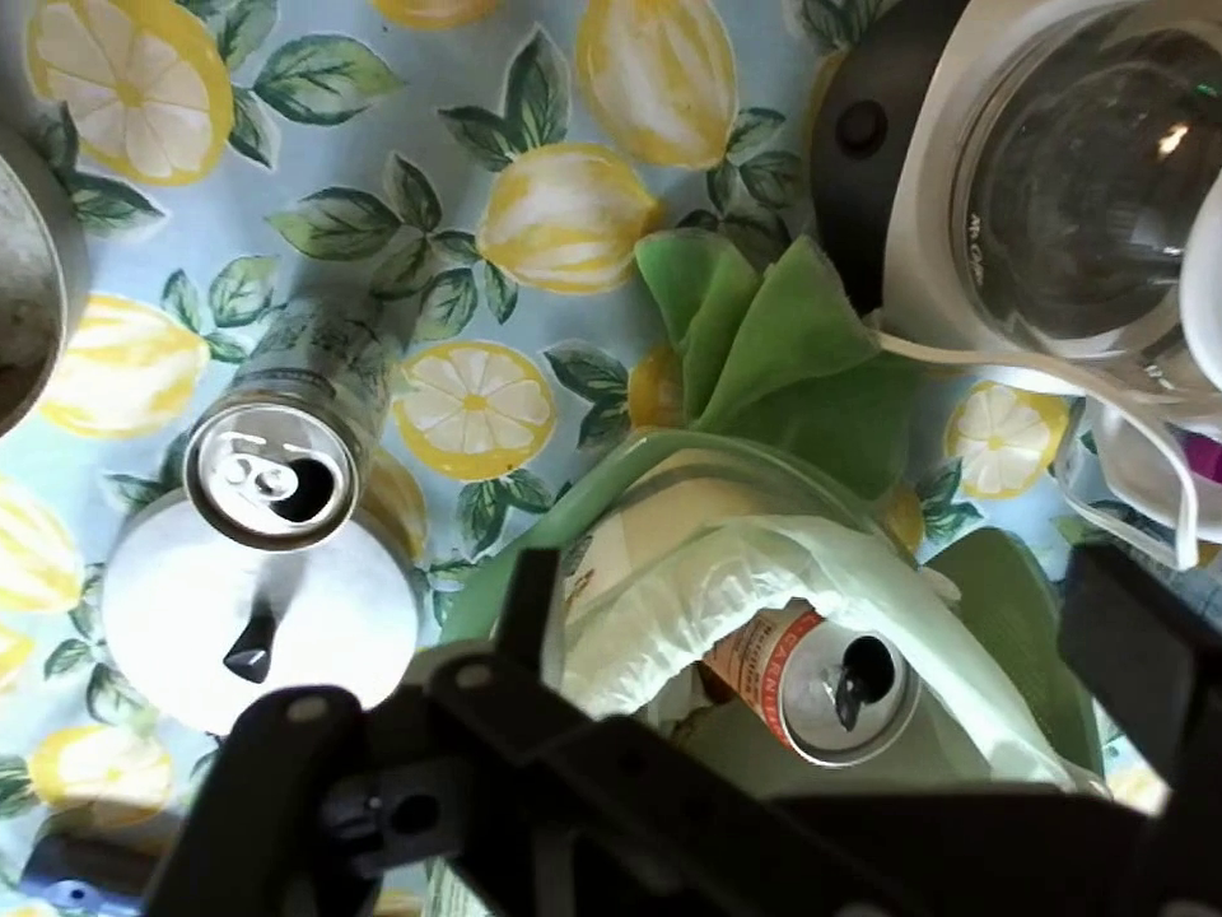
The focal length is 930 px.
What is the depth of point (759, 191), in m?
0.438
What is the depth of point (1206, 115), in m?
0.316
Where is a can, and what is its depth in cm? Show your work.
Position in the image: (284, 437)
Opposite edges: (222, 396), (376, 442)
Span in pixels = √((376 − 222)² + (442 − 396)²) = 161 px
Physical span ≈ 5.1 cm
Depth = focal length × physical span / span in pixels = 930 × 5.1 / 161 = 29.5 cm
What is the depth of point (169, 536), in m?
0.446
